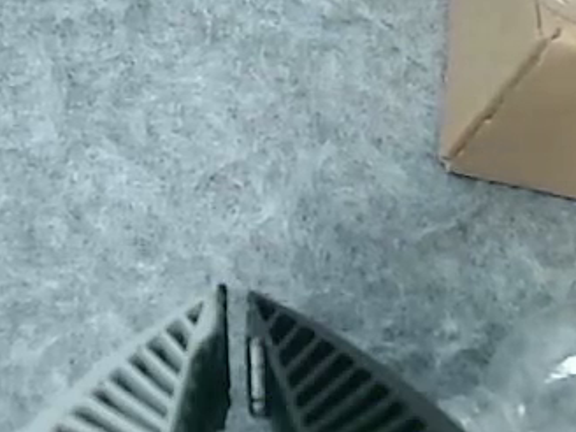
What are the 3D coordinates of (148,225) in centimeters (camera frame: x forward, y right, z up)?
(17.7, -3.1, -0.2)

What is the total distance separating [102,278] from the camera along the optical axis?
17.0 centimetres

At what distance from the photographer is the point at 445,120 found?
196mm

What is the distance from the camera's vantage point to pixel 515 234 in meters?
0.19

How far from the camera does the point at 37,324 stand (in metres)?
0.16

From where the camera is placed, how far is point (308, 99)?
0.20m

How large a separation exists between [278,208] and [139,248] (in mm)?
33

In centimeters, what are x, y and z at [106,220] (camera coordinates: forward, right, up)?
(17.6, -4.0, -0.1)

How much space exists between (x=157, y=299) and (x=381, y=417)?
77 mm

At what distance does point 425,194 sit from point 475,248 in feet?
0.06

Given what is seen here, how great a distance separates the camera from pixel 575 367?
15.6 centimetres

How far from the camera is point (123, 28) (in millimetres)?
198

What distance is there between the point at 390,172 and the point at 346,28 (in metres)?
0.05

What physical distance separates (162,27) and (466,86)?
3.02 inches

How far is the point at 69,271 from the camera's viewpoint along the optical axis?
170mm

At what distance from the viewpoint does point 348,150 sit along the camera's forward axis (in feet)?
0.63

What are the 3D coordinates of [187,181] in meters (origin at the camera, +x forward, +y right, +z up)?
(0.183, -0.023, 0.008)
